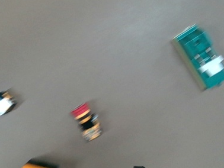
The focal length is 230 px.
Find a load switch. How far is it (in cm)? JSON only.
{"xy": [201, 57], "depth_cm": 42.8}
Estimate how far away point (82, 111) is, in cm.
47.1
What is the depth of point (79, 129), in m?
0.508
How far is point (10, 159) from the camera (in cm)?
53.8
